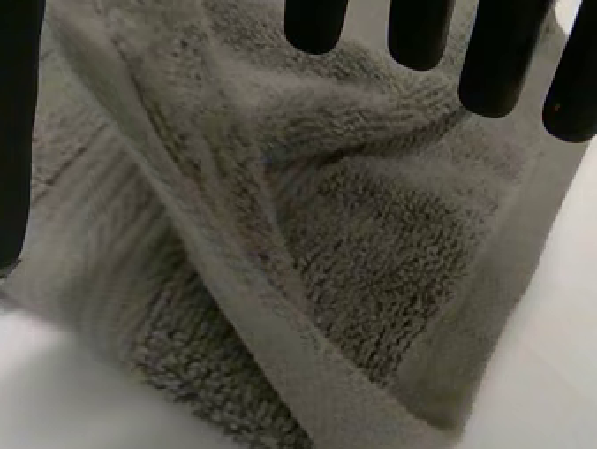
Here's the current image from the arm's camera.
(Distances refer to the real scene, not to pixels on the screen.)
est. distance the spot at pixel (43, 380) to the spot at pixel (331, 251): 84 mm
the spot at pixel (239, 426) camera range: 162 mm
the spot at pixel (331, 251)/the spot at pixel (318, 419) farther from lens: the spot at pixel (331, 251)
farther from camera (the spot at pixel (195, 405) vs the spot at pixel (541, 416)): the spot at pixel (541, 416)
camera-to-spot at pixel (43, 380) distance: 157 mm
